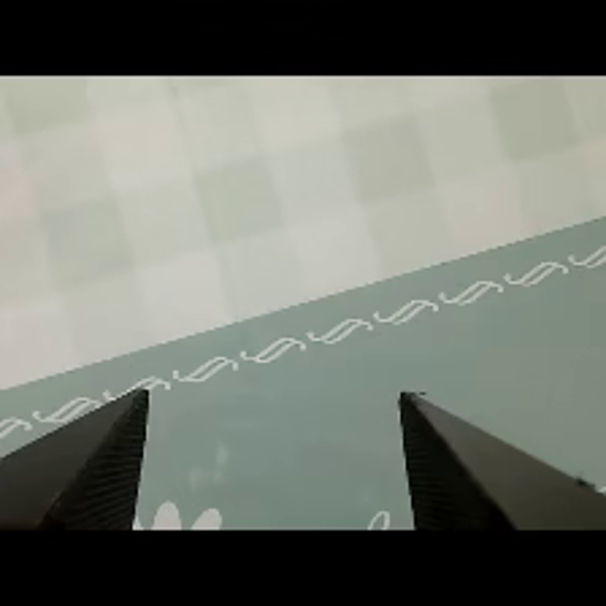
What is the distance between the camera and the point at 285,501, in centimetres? 32.1 centimetres
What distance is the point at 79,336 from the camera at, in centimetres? 31.7 centimetres
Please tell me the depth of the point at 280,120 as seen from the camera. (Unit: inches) 12.8 inches
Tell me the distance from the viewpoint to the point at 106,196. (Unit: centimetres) 31.9 centimetres
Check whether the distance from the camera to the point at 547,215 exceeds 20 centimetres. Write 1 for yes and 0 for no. 1
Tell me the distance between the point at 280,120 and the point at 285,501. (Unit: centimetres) 19.0 centimetres
